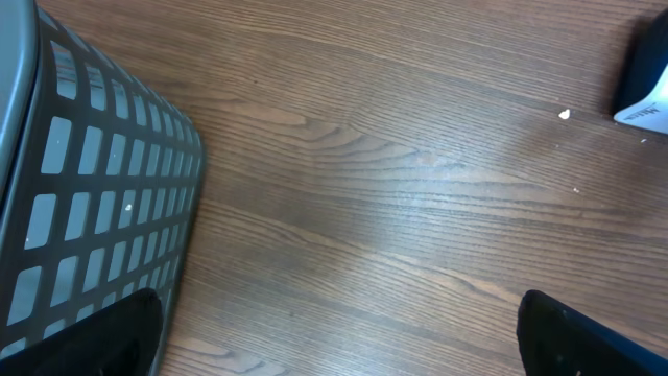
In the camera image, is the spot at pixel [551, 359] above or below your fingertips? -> below
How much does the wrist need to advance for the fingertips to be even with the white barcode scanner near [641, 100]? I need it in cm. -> 25.9
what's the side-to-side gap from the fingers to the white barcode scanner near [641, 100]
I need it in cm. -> right: 29.6
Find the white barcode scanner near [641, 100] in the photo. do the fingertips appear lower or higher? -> lower
